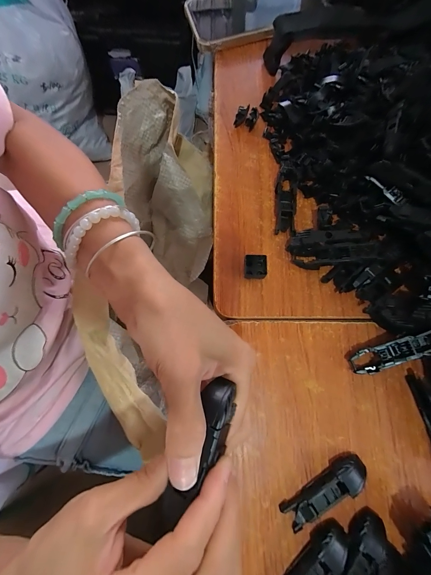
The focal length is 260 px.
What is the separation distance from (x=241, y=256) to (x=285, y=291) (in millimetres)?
54

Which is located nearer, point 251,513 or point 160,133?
point 251,513

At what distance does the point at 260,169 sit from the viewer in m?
0.28

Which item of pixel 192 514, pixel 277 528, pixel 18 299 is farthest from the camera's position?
pixel 18 299

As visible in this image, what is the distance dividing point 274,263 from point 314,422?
14.3cm

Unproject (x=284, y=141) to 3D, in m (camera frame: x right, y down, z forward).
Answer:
(0.075, -0.159, 0.289)

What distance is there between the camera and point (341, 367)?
0.765 ft

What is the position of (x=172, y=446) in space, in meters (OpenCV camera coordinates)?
(-0.022, 0.079, 0.132)

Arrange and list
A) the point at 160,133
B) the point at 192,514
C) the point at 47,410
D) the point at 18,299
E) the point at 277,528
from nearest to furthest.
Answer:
the point at 192,514
the point at 277,528
the point at 18,299
the point at 47,410
the point at 160,133

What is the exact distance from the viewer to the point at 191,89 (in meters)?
0.89

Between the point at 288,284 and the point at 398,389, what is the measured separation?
129 mm

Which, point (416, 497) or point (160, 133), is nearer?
point (416, 497)

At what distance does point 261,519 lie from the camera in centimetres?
20.6

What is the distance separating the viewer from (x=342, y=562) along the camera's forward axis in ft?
0.62

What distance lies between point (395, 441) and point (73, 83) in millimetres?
1050

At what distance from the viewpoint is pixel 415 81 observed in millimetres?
240

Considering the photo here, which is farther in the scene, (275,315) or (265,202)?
(265,202)

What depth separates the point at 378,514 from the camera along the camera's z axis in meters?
0.20

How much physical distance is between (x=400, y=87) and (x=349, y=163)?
84 millimetres

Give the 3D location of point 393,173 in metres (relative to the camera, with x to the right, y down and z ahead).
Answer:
(0.153, -0.098, 0.228)

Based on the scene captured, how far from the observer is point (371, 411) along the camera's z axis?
0.22 metres

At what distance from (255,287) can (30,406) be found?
0.28 metres

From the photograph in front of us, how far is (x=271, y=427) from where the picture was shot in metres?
0.22
